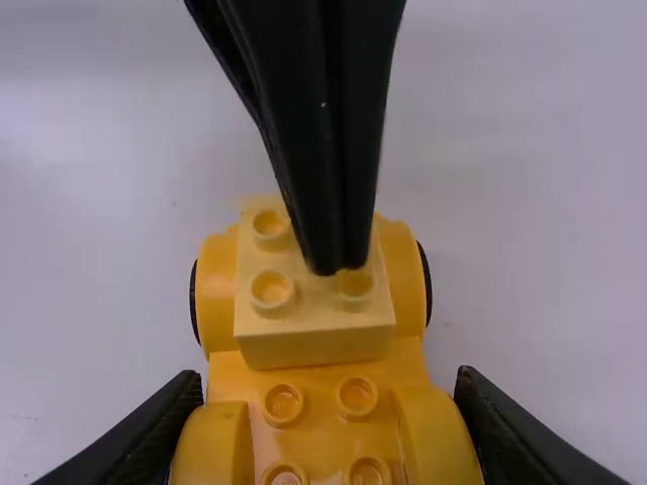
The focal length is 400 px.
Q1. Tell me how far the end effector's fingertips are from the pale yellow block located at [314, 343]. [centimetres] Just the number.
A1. 2.0

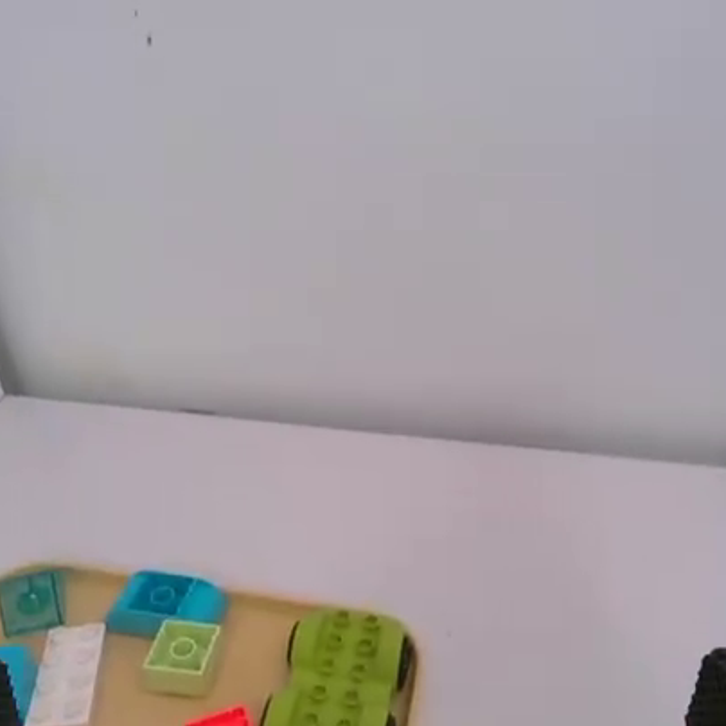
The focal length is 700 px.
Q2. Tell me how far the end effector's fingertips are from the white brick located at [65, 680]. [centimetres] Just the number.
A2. 32.5

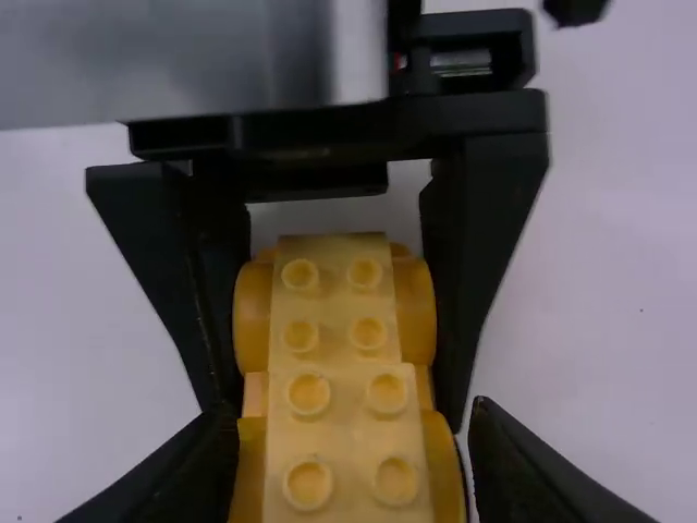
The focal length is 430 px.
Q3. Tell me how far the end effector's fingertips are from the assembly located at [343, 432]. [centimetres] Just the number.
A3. 0.9

